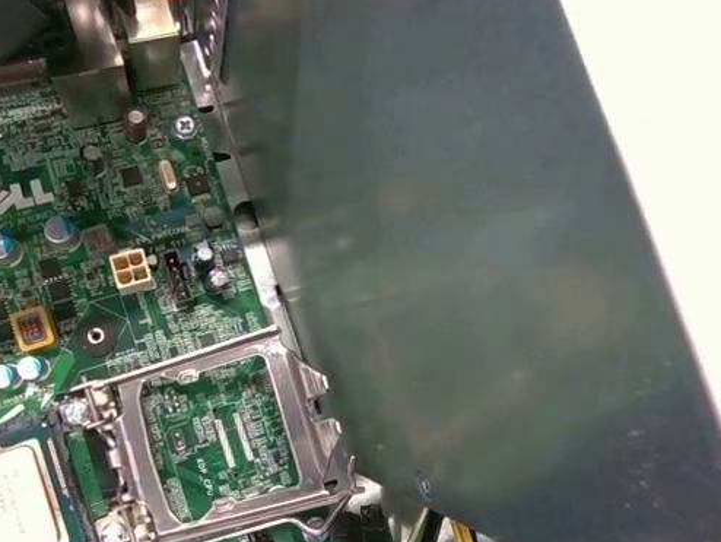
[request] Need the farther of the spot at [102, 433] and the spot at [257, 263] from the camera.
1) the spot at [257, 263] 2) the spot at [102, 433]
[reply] 1
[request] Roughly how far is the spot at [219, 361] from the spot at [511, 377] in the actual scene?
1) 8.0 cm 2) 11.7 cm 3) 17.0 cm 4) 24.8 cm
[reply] 2
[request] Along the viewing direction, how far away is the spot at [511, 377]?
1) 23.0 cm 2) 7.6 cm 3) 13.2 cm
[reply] 2
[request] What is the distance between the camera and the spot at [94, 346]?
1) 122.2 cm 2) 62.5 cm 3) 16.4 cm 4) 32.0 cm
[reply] 3
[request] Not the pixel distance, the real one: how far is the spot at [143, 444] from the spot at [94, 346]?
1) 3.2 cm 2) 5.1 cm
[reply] 1
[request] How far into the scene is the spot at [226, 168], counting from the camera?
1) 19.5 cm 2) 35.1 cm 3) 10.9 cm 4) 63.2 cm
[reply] 1
